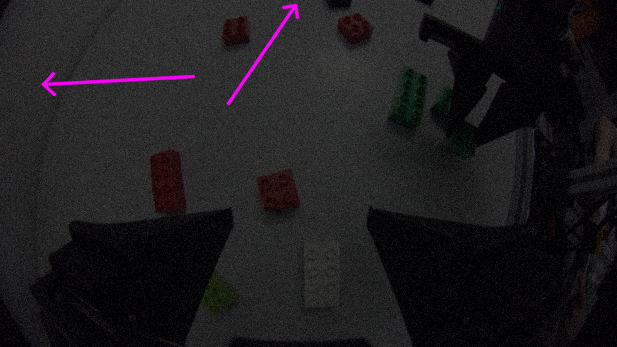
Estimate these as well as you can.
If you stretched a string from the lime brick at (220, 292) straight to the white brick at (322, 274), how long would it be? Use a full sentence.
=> Between the lime brick at (220, 292) and the white brick at (322, 274), the distance is 99 mm.
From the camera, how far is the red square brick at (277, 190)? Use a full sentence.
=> The distance from the camera to the red square brick at (277, 190) is 186 mm.
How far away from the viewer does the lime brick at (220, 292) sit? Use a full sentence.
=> In this image, the depth of the lime brick at (220, 292) is roughly 169 mm.
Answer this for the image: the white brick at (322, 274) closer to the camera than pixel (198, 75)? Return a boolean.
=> True
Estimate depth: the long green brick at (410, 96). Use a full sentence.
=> The distance from the camera to the long green brick at (410, 96) is 198 mm.
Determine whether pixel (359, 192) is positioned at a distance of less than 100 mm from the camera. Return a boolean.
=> False
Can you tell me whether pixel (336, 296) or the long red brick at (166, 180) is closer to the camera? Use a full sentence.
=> When pixel (336, 296) and the long red brick at (166, 180) are compared by distance to the camera, the closer is pixel (336, 296).
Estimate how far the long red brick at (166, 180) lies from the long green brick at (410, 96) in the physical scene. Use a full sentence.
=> The actual distance between the long green brick at (410, 96) and the long red brick at (166, 180) is close to 263 mm.
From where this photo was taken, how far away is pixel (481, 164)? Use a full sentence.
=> By my estimate, pixel (481, 164) is 198 mm from the camera.
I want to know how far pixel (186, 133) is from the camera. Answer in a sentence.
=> The distance from the camera to pixel (186, 133) comes out to 222 mm.
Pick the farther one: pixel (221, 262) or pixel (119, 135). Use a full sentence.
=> When pixel (221, 262) and pixel (119, 135) are compared by camera distance, the farther is pixel (119, 135).
